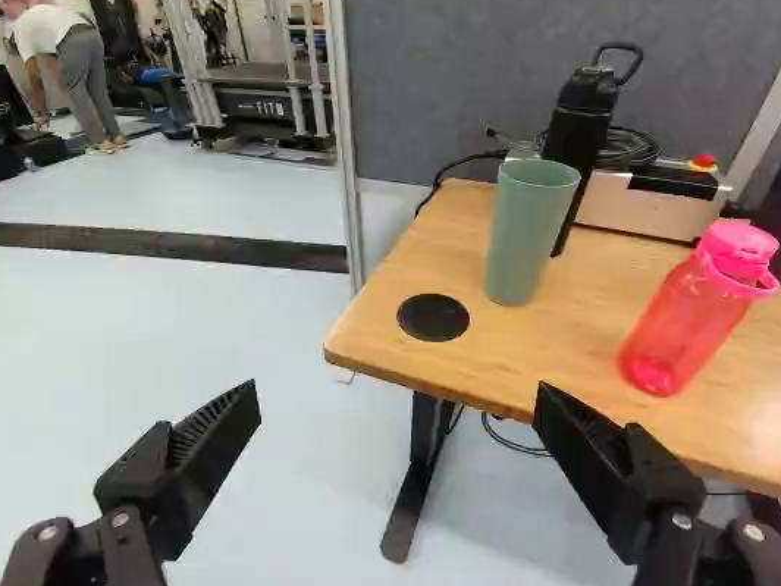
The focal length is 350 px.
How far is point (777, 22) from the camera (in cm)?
52.9
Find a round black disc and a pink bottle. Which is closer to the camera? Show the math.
Round black disc: pixel (432, 317), depth ≈ 45.0 cm
Pink bottle: pixel (705, 295), depth ≈ 28.3 cm
Comparison: 28.3 < 45.0
Closer to the camera: pink bottle
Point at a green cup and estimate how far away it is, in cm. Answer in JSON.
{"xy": [536, 188], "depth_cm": 35.9}
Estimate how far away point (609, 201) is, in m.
0.592
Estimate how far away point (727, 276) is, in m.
0.276
